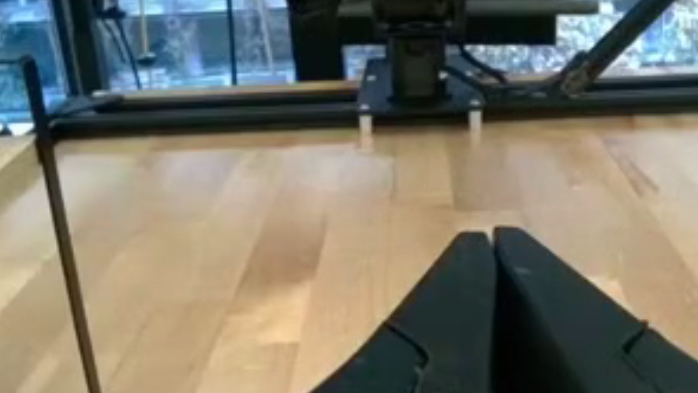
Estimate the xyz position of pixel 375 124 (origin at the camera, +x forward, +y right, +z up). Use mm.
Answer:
(758, 27, 72)

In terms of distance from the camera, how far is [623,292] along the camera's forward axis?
44.1cm

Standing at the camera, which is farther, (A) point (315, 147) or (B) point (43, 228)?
(A) point (315, 147)

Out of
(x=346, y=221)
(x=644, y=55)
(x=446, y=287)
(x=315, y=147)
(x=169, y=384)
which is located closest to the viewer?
(x=446, y=287)

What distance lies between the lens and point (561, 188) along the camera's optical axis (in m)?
0.58

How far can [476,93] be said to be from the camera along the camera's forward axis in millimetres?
751

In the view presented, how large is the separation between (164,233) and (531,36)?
377 millimetres

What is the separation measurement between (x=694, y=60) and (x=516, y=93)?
215mm

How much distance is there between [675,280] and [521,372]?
0.41m

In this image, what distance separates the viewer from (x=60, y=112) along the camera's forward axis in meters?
0.82

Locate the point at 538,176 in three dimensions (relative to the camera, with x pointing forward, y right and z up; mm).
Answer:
(606, 153, 16)

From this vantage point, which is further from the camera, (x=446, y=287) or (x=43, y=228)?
(x=43, y=228)

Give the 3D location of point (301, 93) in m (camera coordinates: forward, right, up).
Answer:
(0.814, -0.049, 0.110)

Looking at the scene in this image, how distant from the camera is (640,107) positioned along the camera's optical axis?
73.4 cm

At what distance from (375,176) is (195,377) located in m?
0.27

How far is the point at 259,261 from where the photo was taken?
51.7 cm

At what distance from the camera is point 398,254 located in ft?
1.67

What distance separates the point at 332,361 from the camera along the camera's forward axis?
41.0 centimetres

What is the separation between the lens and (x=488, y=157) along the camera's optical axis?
0.65 meters

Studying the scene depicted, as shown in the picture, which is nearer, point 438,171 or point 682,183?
point 682,183

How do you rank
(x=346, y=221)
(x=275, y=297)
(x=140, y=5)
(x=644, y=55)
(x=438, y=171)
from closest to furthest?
(x=275, y=297) < (x=346, y=221) < (x=438, y=171) < (x=644, y=55) < (x=140, y=5)

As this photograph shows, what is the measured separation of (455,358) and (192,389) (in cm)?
35.2

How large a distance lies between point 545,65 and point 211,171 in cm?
38.2
